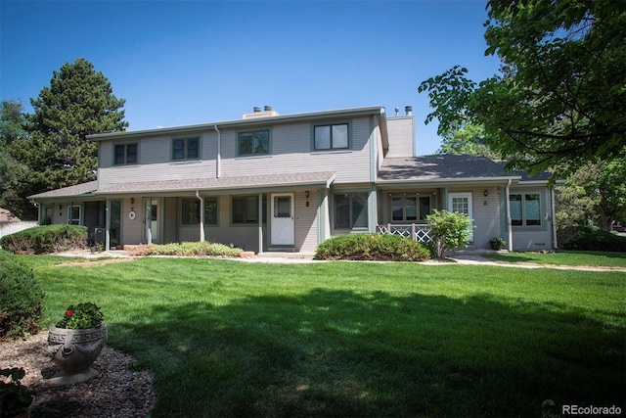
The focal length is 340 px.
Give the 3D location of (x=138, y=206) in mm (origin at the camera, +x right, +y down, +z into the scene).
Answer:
(-8226, -138, 16062)

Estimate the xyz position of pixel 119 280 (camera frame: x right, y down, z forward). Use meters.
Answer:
(-4.36, 1.61, 7.70)

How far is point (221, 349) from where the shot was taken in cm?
362

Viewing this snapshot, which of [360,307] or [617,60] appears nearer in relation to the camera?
[617,60]

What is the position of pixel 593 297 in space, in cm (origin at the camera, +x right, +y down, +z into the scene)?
(497, 156, 604)

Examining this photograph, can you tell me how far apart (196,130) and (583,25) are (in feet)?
45.7

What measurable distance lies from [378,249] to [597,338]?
7480mm

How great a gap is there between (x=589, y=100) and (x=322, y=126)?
1078 cm

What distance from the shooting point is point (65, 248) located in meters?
14.5

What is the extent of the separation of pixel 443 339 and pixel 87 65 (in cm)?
3752

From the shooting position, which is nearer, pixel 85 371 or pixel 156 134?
pixel 85 371

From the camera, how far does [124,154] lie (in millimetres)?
16750

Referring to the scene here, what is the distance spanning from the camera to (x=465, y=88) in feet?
15.9

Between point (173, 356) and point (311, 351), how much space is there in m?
1.42

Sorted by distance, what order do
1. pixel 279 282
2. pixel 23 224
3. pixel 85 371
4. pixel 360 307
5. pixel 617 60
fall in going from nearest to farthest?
pixel 85 371 → pixel 617 60 → pixel 360 307 → pixel 279 282 → pixel 23 224

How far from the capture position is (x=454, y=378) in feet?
9.65

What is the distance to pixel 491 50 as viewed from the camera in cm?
426

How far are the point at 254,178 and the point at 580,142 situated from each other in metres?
11.7

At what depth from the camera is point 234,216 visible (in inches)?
595

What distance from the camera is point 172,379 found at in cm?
303

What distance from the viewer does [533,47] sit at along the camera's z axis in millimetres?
3854

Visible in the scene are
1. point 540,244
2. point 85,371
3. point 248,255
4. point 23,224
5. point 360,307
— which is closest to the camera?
point 85,371
